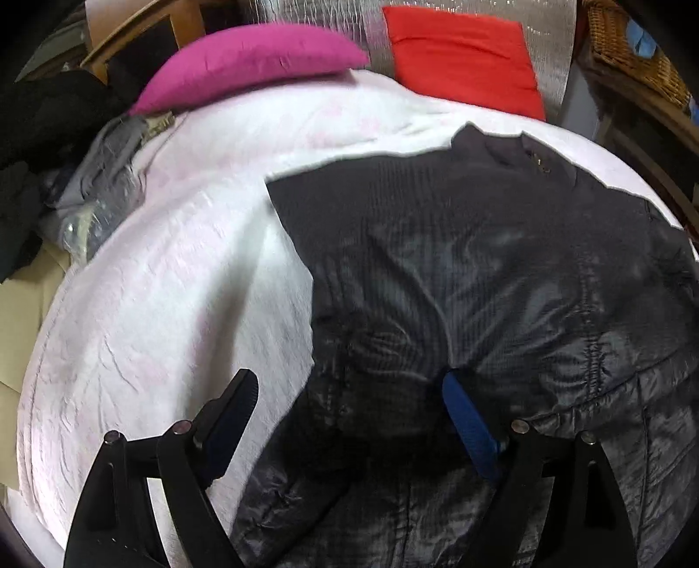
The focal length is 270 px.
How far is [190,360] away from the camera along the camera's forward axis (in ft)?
0.45

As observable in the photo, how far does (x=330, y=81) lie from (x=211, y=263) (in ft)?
1.10

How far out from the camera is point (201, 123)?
318mm

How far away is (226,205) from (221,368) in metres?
0.18

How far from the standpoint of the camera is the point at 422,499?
0.09 m

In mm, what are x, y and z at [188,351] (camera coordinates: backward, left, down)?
(-142, 97, 32)

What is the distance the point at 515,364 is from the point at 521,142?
1.013 feet

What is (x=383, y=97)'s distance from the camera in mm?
314

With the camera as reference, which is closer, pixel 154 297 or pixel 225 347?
pixel 225 347

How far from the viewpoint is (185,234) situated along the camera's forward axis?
0.23 metres

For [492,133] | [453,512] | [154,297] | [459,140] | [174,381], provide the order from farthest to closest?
[492,133]
[459,140]
[154,297]
[174,381]
[453,512]

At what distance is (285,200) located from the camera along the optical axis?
0.17 m

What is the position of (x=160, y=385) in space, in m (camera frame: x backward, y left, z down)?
(-0.144, 0.128, 0.059)

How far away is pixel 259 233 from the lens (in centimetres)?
21.1

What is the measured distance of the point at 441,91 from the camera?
0.42 meters

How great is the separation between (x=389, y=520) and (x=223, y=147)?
0.46 metres

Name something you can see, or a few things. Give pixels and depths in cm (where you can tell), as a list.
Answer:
- magenta cushion (249, 61)
- wicker basket (626, 51)
- red cushion (463, 53)
- white bedspread (175, 284): 19.3 cm
- large dark quilted jacket (481, 271)

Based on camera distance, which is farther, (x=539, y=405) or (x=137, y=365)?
(x=137, y=365)
